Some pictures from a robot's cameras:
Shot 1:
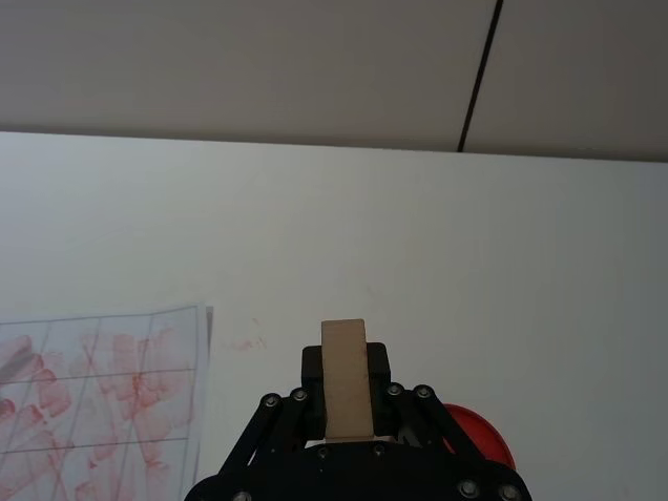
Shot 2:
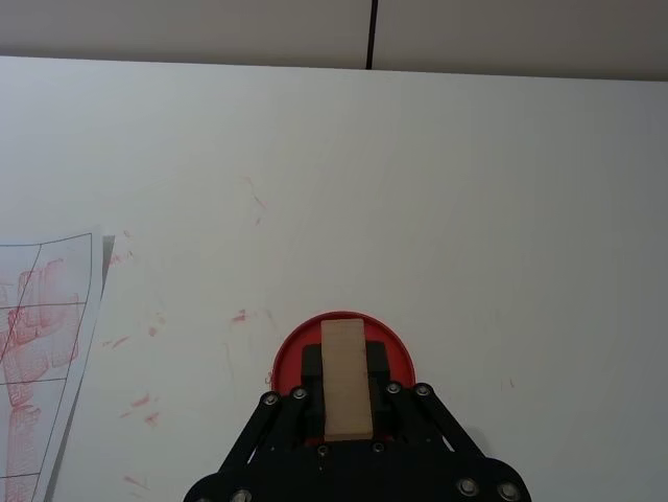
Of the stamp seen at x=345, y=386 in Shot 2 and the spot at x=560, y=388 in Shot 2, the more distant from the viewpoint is the spot at x=560, y=388 in Shot 2.
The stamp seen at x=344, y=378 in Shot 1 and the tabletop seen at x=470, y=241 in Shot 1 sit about 17 cm from each other.
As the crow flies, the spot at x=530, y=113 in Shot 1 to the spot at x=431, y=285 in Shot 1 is 16 cm.
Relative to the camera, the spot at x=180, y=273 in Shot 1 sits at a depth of 27 cm.
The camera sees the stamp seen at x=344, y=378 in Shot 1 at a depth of 15 cm.
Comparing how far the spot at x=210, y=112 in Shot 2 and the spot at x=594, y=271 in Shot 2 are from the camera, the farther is the spot at x=210, y=112 in Shot 2.
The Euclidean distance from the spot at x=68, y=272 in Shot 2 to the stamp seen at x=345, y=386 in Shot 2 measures 17 cm.
